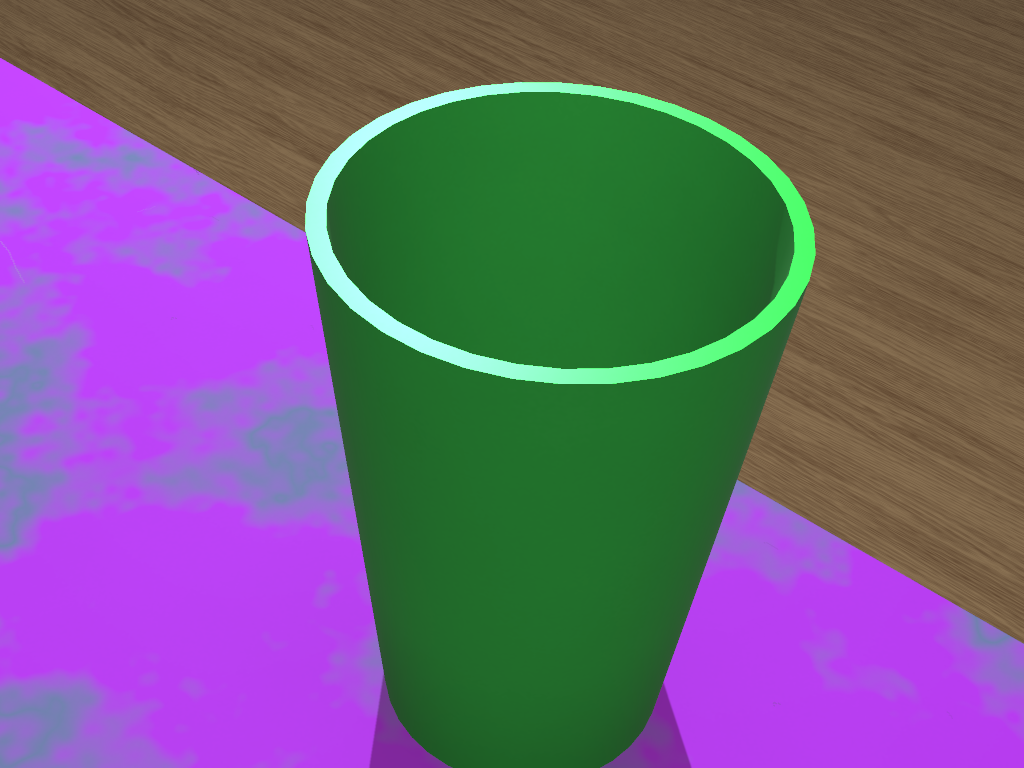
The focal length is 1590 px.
Query: whether the spot at column 317, row 202 is farther from the viewer than the spot at column 807, row 552
Reply YES or NO.
Result: NO
Query: whether the cup @ column 538, row 472 is farther from the viewer than the spot at column 373, row 646
Reply YES or NO.
Result: NO
Query: whether the spot at column 607, row 76 is farther from the viewer than the spot at column 890, row 676
Reply YES or NO.
Result: YES
Query: whether the spot at column 749, row 472 is farther from the viewer than the spot at column 253, row 198
Reply YES or NO.
Result: NO
Query: Estimate how far the cup @ column 538, row 472 lies from the spot at column 317, row 202 in the physical scene. No need to be exact. Don't use digits.
Result: five centimetres
